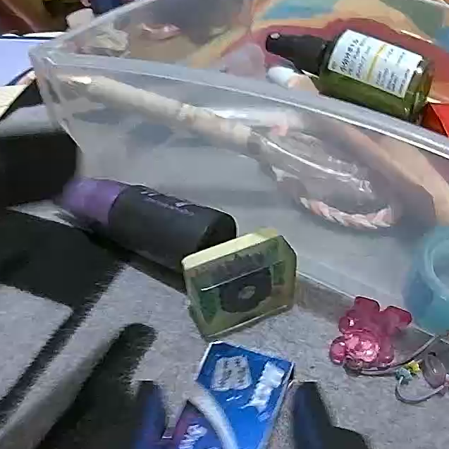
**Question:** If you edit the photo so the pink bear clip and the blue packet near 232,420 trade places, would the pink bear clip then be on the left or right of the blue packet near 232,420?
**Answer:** left

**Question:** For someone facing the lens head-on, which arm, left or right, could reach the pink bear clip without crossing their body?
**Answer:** left

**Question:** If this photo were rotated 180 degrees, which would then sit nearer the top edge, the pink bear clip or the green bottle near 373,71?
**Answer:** the pink bear clip

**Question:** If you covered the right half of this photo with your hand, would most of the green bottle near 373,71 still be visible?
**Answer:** no

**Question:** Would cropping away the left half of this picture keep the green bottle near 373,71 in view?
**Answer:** yes

